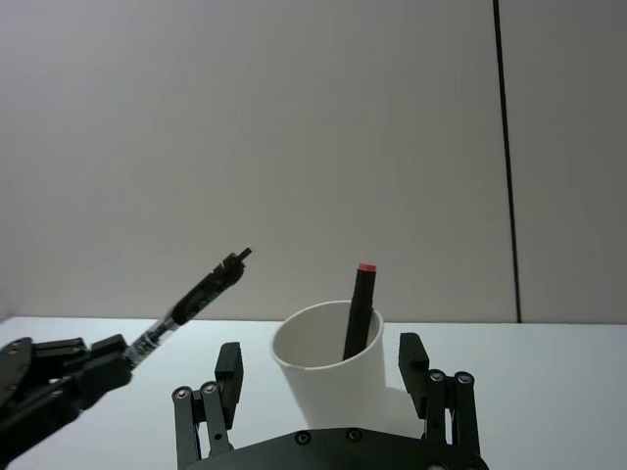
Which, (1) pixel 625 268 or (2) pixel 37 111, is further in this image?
(2) pixel 37 111

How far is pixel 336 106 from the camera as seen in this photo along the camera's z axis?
0.405m

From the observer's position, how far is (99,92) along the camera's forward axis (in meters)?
0.505

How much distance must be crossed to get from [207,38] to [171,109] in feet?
0.328

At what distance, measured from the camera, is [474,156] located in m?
0.376

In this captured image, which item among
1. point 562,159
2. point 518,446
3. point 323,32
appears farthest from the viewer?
point 323,32

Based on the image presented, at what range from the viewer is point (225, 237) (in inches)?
20.94

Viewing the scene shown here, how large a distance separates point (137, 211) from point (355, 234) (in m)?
0.332

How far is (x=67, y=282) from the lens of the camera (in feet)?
2.351

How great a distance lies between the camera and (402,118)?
38.7cm

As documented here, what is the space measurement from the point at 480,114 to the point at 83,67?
1.597ft

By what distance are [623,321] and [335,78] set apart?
38.3 cm

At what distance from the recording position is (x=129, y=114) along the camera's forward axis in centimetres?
50.4

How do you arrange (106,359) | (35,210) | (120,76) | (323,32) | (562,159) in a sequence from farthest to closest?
(35,210) → (120,76) → (323,32) → (562,159) → (106,359)

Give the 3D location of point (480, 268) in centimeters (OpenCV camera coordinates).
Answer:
(18.6, 3.7, 42.1)

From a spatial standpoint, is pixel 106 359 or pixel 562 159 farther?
pixel 562 159

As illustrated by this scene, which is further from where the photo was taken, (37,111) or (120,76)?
(37,111)

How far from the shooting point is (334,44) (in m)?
0.380

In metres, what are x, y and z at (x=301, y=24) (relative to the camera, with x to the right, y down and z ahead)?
(-0.010, -0.211, 0.384)

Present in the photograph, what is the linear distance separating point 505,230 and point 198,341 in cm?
43.3

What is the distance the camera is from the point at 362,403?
0.281 metres

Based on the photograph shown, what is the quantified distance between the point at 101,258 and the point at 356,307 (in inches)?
20.38

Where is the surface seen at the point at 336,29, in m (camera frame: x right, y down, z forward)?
(0.025, -0.201, 0.374)
